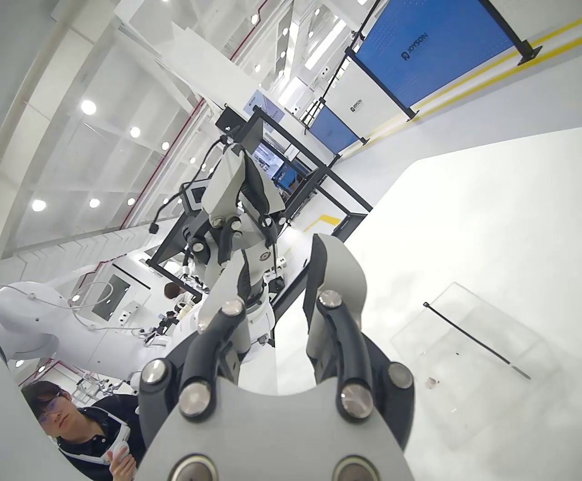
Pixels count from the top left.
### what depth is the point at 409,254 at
around 36.2 centimetres

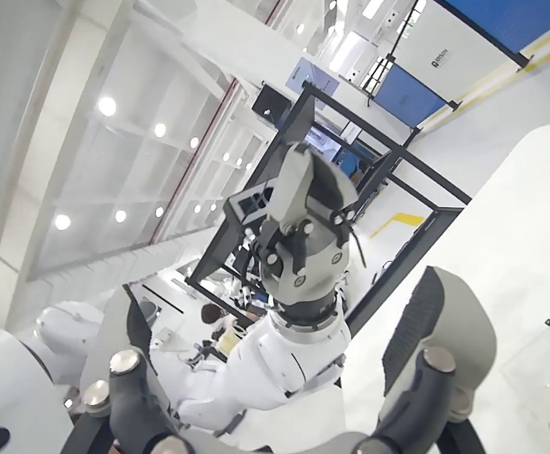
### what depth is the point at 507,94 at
around 251.3 centimetres

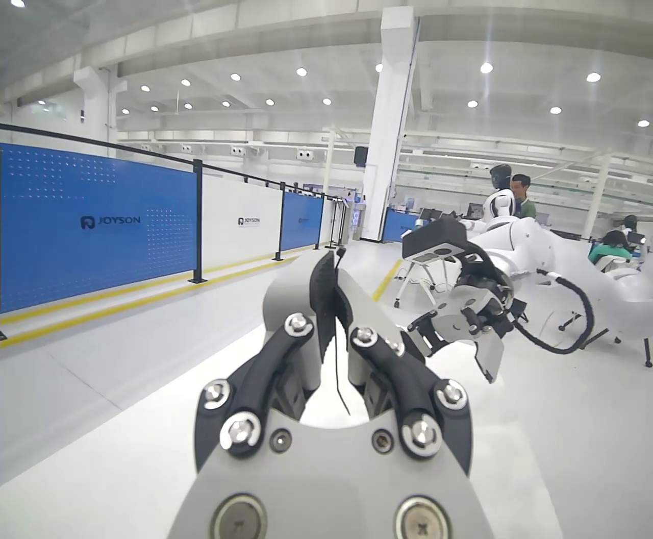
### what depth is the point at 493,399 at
around 46.9 centimetres

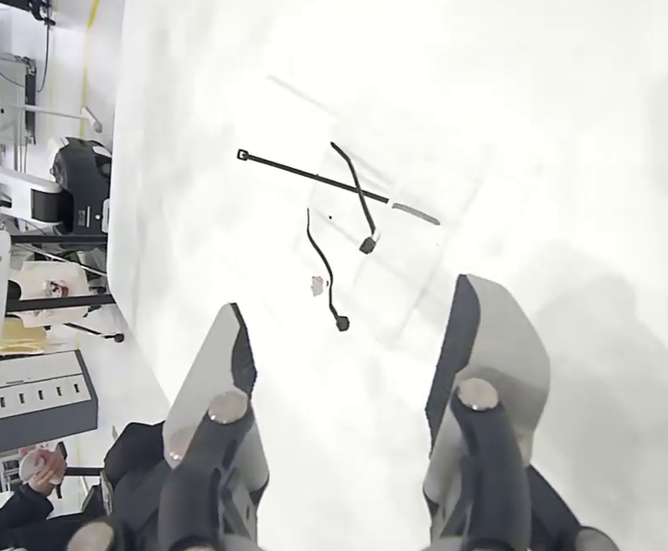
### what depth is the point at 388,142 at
around 18.5 centimetres

